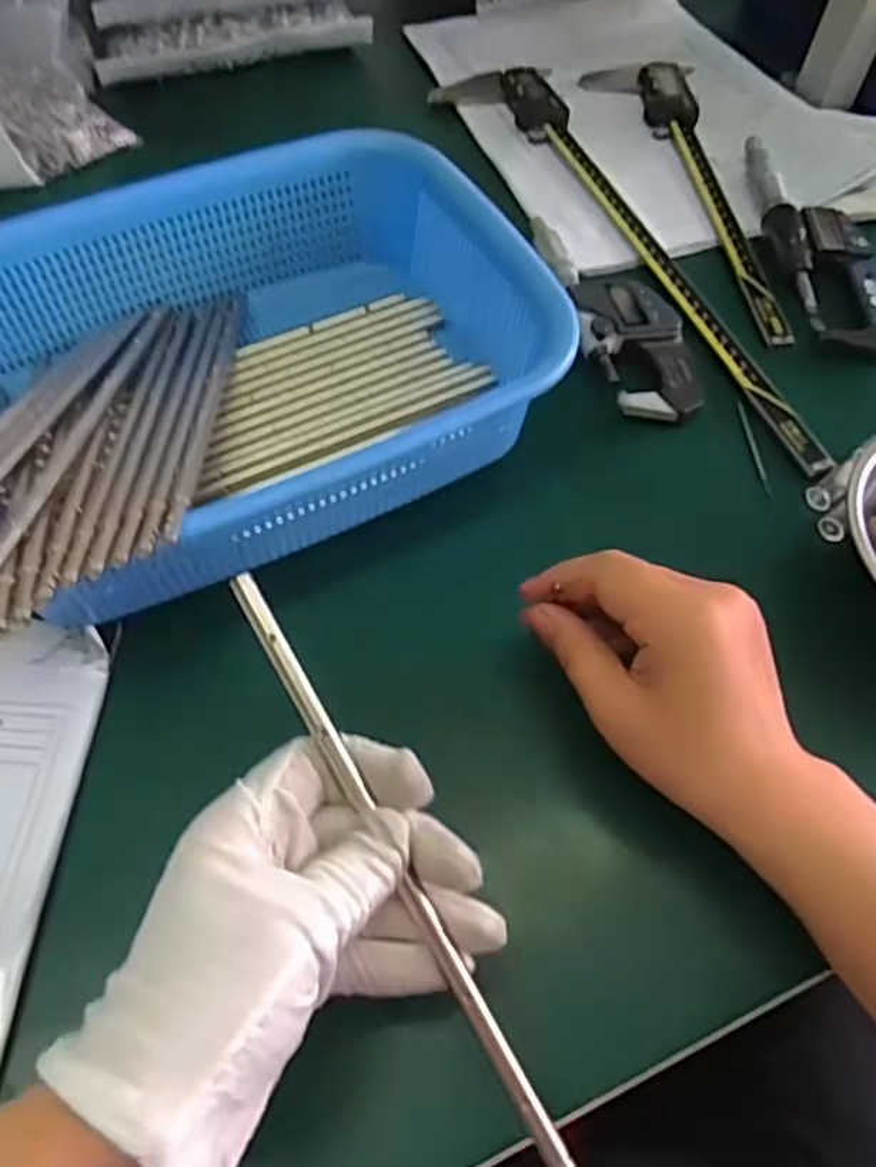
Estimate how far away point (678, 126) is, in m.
0.504
